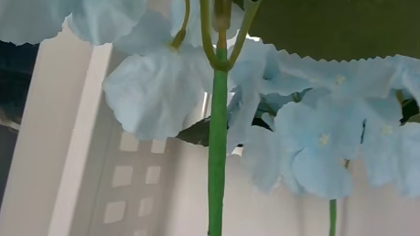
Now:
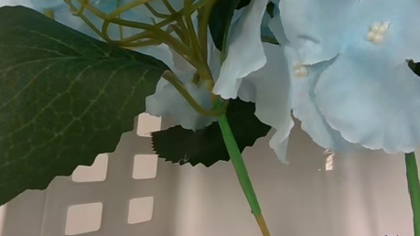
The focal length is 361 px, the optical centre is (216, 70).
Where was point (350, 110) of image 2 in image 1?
[308, 176]
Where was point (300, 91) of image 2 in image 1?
[283, 163]
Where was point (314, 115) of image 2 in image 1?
[289, 177]
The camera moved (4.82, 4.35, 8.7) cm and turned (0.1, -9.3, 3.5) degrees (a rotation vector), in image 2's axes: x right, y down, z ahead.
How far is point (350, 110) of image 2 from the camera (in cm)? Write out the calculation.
Same point in image 1: (308, 176)
Lens distortion: small
Without the rotation = (308, 176) rotated by (-0.1, 9.3, -3.5) degrees = (381, 175)
Parallax in y = 175 − 110 = 65 px
Pixels from centre = 175 − 70 = 105 px
Depth = (focal length × move down − pixels from centre × move ahead) ÷ parallax = (361 × 4.35 − 105 × 8.7) ÷ 65 = (1570.35 − 913.5) ÷ 65 = 656.85 ÷ 65 = 10.1 cm
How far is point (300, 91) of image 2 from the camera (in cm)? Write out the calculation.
Same point in image 1: (283, 163)
Lens distortion: small
Without the rotation = (283, 163) rotated by (-0.1, 9.3, -3.5) degrees = (352, 162)
Parallax in y = 162 − 91 = 71 px
Pixels from centre = 162 − 70 = 92 px
Depth = (focal length × move down − pixels from centre × move ahead) ÷ parallax = (361 × 4.35 − 92 × 8.7) ÷ 71 = (1570.35 − 800.4) ÷ 71 = 769.95 ÷ 71 = 10.8 cm
